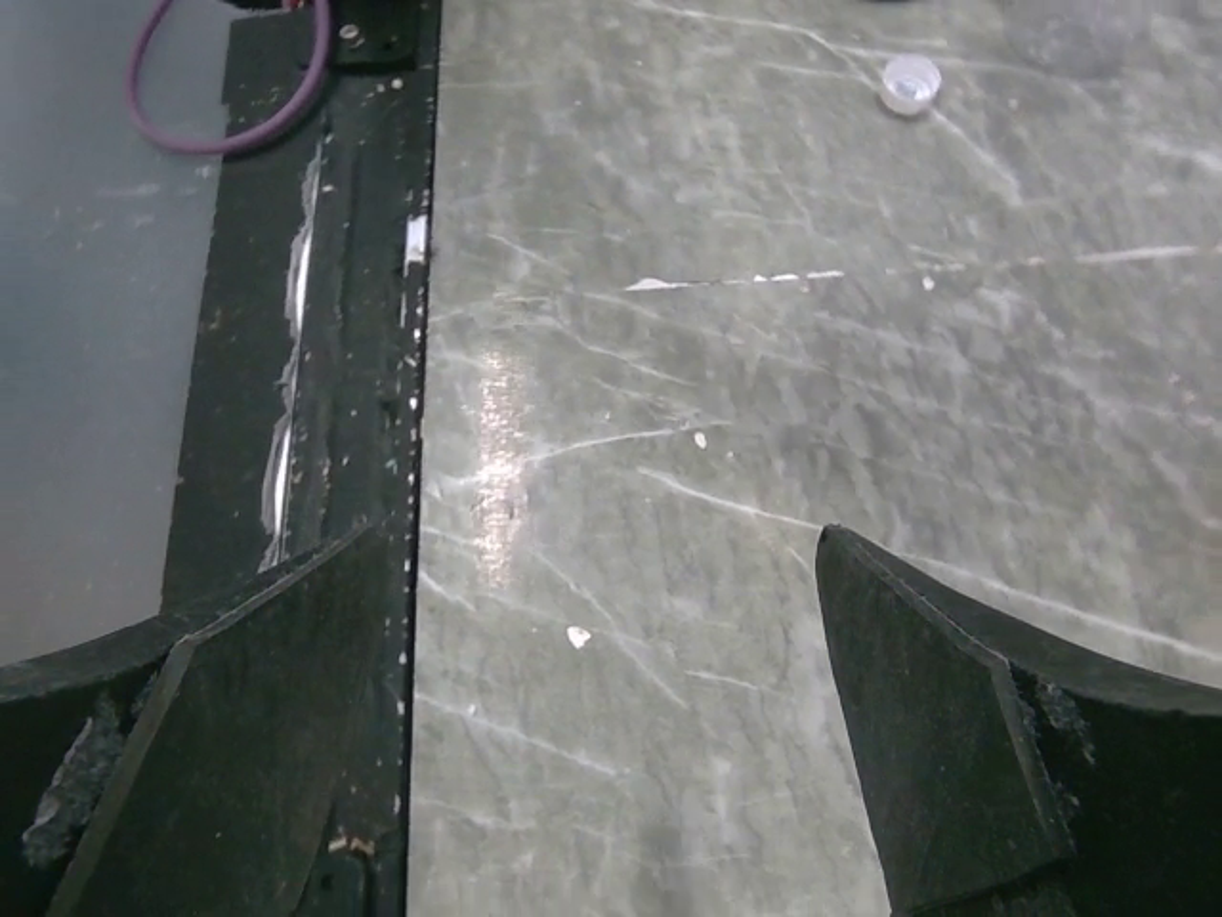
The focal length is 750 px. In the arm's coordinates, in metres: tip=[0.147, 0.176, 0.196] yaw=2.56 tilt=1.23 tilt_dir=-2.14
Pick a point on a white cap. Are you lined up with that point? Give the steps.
White cap: pixel (909, 77)
Where the gripper would land if it went straight down: (634, 646)
Offset right in the image ≈ 0.154 m
Offset up in the image ≈ 0.307 m
Image right, in the arm's axes = (cos(yaw), sin(yaw)) = (cos(2.56), sin(2.56)) = (-0.836, 0.549)
Image up, in the arm's axes = (-sin(yaw), cos(yaw)) = (-0.549, -0.836)
Move = offset right × image right + offset up × image up = 0.154 × (-0.836, 0.549) + 0.307 × (-0.549, -0.836) = (-0.297, -0.172) m
Goal = tip + move = (0.147, 0.176) + (-0.297, -0.172) = (-0.150, 0.004) m
Length of the move = √((-0.297)² + (-0.172)²) = 0.343 m
Lined up (within 0.02 m)? 0.343 ≥ 0.02, so no
